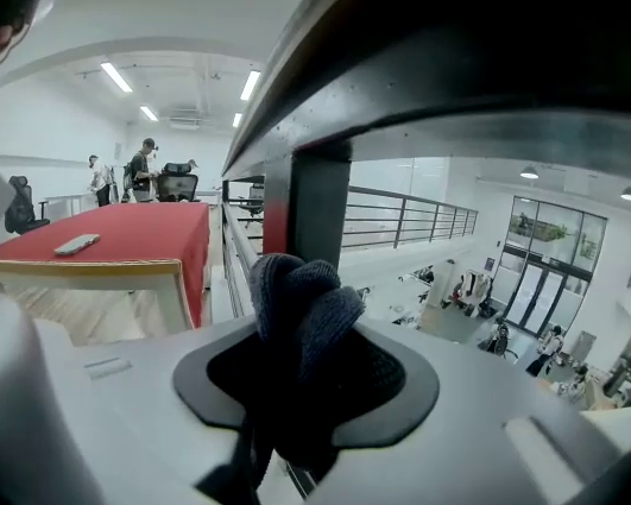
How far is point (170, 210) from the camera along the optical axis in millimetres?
814

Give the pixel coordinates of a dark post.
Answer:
[316, 201]

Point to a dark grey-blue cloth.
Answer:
(297, 296)

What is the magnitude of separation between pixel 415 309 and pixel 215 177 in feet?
23.63

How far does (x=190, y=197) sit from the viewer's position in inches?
71.29

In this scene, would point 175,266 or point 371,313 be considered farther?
point 371,313

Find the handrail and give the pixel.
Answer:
(465, 38)

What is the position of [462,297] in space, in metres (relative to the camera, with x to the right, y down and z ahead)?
(5.012, 1.644, 5.157)

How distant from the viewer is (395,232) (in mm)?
2647

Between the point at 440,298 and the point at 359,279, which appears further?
the point at 440,298

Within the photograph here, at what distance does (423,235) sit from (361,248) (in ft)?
5.97

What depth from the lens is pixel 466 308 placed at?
5008 millimetres

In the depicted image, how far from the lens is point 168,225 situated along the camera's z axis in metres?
0.56

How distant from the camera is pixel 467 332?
4.18 m

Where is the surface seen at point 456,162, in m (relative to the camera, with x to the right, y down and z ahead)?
(3.416, -2.073, 3.339)

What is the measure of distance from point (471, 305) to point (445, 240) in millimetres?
3264

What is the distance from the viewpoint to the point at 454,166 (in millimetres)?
3319

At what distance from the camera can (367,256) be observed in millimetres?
2269

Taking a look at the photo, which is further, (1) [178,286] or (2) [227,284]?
(2) [227,284]

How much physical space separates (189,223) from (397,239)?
266.5 cm
